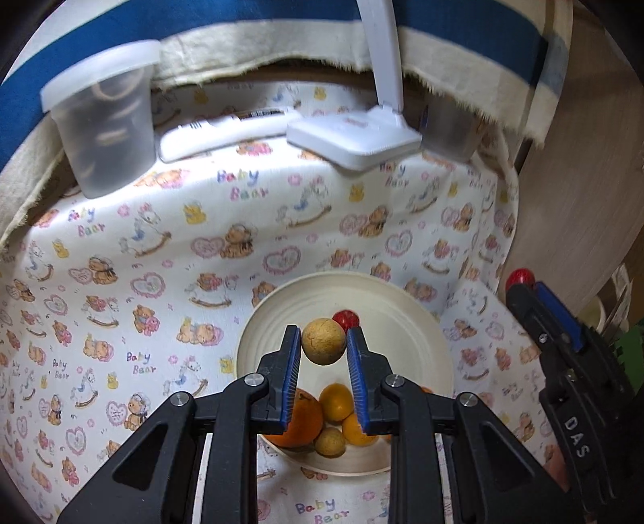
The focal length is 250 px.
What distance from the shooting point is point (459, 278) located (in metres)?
0.30

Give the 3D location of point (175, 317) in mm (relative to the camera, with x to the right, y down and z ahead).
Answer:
(-145, 48, 213)

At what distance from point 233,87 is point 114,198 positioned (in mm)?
163

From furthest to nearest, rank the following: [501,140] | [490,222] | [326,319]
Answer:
1. [490,222]
2. [501,140]
3. [326,319]

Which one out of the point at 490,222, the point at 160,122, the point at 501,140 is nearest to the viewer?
the point at 160,122

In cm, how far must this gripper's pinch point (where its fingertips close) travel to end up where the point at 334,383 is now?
7.3

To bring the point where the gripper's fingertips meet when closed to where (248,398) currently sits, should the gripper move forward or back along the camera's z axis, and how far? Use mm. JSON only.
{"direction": "back", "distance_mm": 65}

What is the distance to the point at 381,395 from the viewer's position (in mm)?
72

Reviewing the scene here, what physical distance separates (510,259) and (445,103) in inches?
9.64

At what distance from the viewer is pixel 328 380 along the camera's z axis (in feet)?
0.65

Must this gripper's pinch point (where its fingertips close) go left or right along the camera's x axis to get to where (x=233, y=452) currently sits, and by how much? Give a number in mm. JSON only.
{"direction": "left", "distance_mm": 20}

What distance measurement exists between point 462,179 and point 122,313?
0.40 meters

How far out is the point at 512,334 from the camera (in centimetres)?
26.1

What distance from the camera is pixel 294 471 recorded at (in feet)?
0.47

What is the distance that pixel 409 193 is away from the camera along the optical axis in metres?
0.22

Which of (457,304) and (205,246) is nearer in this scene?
(205,246)

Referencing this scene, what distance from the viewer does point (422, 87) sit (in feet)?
0.68

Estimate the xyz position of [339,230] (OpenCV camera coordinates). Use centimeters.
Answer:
(1.7, -3.6, 22.6)

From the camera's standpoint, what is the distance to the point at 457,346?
25.3 cm

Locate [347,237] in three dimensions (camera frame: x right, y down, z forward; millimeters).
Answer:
(26, -31, 237)

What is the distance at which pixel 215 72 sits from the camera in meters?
0.13

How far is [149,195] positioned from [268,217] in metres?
0.09

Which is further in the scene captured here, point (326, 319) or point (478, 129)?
point (478, 129)

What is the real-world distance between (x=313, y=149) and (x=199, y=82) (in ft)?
0.36

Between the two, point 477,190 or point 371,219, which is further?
point 477,190

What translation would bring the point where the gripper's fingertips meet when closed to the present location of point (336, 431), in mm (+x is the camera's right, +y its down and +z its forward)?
(12, 82, 21)

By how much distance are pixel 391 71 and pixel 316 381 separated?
0.920 ft
